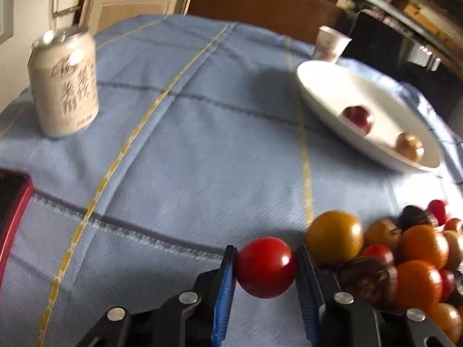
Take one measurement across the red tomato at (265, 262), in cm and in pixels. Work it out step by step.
Real size ≈ 2.9 cm
Edge pixels: (265, 237), (265, 298)
Size in the image = 298 - 237 = 61 px
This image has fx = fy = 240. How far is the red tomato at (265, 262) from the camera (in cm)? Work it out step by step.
Depth = focal length · real size / size in the image = 240 · 2.9 / 61 = 11.4 cm
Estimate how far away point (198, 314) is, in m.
0.073
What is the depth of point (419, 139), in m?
0.343
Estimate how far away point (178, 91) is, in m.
0.240
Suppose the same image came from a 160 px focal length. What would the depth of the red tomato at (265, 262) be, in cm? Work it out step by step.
Depth = focal length · real size / size in the image = 160 · 2.9 / 61 = 7.6 cm
